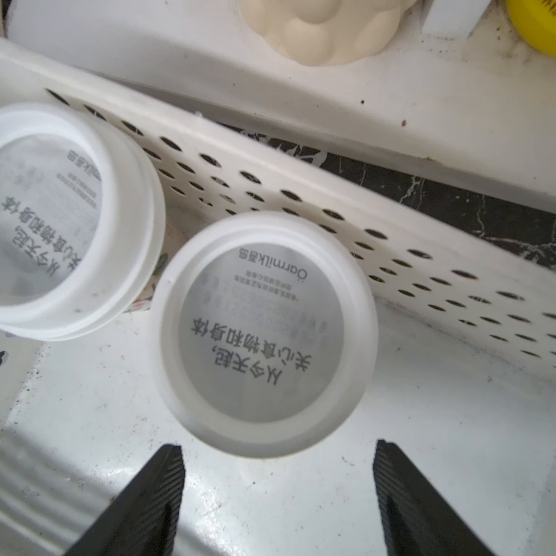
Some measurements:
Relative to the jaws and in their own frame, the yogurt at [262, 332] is 0.6 cm to the left, 3.4 cm up and 1.5 cm forward.
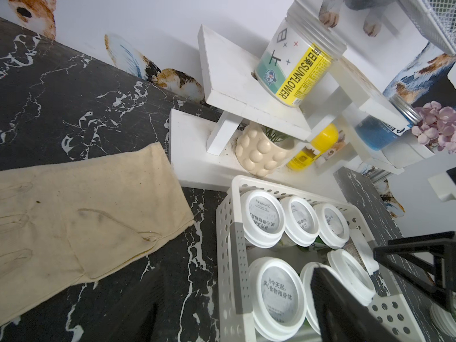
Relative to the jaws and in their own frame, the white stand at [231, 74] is 1.2 cm to the left, 7.8 cm up and 19.1 cm forward.
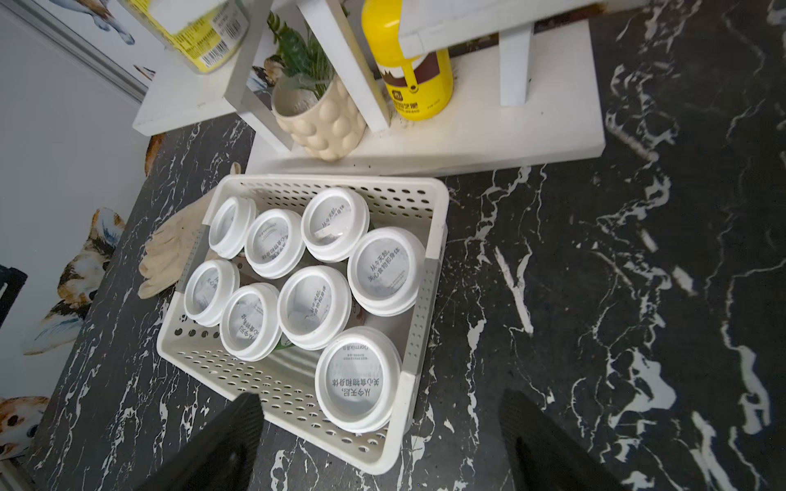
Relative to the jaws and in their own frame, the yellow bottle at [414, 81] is 3.1 cm to the right, 10.5 cm up and 26.0 cm forward.
